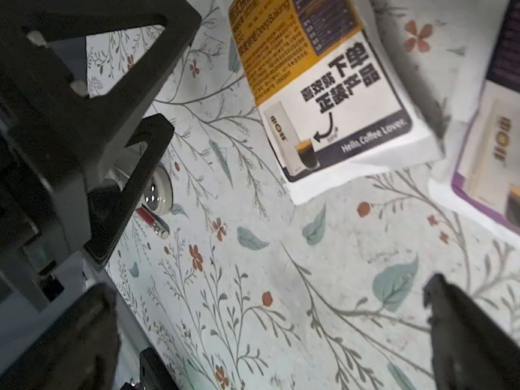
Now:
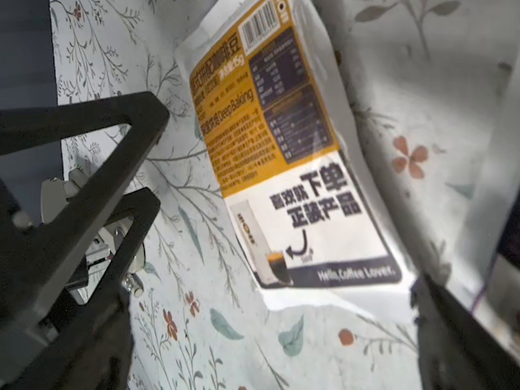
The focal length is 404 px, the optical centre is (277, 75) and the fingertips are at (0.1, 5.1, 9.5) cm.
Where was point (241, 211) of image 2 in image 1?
[274, 113]
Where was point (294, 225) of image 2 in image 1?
[321, 111]
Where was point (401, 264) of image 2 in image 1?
[412, 114]
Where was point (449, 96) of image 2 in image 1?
out of view
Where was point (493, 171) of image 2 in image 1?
[482, 24]
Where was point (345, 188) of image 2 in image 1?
[367, 61]
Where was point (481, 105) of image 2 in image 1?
out of view
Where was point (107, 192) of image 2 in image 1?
[153, 76]
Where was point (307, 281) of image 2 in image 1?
[332, 157]
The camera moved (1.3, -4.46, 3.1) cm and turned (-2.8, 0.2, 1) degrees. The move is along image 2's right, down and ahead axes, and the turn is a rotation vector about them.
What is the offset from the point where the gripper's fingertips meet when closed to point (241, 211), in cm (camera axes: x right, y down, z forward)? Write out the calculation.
Same point in image 1: (274, 113)
Lens distortion: small
With the camera's turn undone = (274, 113) rotated by (2.8, -0.2, -1) degrees = (273, 93)
Disparity in y = 93 - 211 = -118 px
Pixels from centre = 93 - 75 = 18 px
Depth = (focal length * move down - pixels from centre * move ahead) / disparity = (404 * (-4.46) - 18 * 3.1) / (-118) = (-1801.84 - 55.8) / (-118) = -1857.64 / (-118) = 15.7 cm
Right of the camera: about -1.4 cm
Down from the camera: about 5.0 cm
From the fingertips = (right, down, depth) - fingertips = (-1.4, 5.0, 15.7) - (0.1, 5.1, 9.5) = (-1.5, -0.1, 6.2) cm
Between the fingers? no
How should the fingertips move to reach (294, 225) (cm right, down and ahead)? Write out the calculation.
Same point in image 1: (321, 111)
Lens distortion: small
With the camera's turn undone = (321, 111) rotated by (2.8, -0.2, -1) degrees = (320, 90)
Disparity in y = 90 - 225 = -135 px
Pixels from centre = 90 - 75 = 15 px
Depth = (focal length * move down - pixels from centre * move ahead) / disparity = (404 * (-4.46) - 15 * 3.1) / (-135) = (-1801.84 - 46.5) / (-135) = -1848.34 / (-135) = 13.7 cm
Right of the camera: about 0.6 cm
Down from the camera: about 4.7 cm
From the fingertips = (right, down, depth) - fingertips = (0.6, 4.7, 13.7) - (0.1, 5.1, 9.5) = (0.5, -0.4, 4.2) cm
Between the fingers? no
